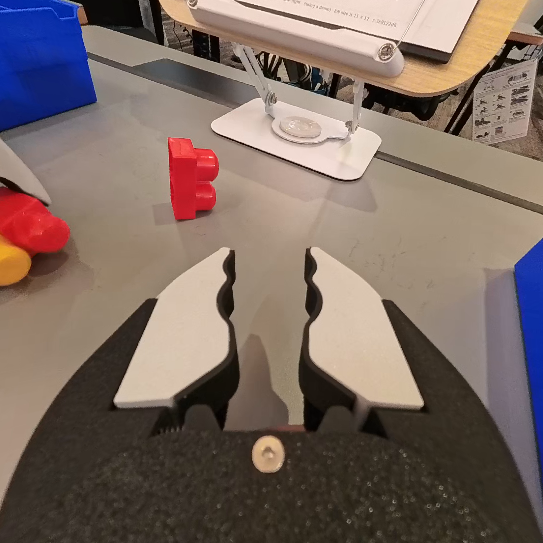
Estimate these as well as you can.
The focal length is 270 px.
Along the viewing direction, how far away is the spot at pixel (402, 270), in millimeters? 247 mm.
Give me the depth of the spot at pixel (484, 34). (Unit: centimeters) 20.3 cm.
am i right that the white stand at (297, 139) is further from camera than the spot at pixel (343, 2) Yes.
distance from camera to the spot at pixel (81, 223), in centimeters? 23.8 cm.
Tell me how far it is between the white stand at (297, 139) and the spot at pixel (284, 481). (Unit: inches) 15.5 in.
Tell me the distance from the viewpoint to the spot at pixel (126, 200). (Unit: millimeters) 264 mm.
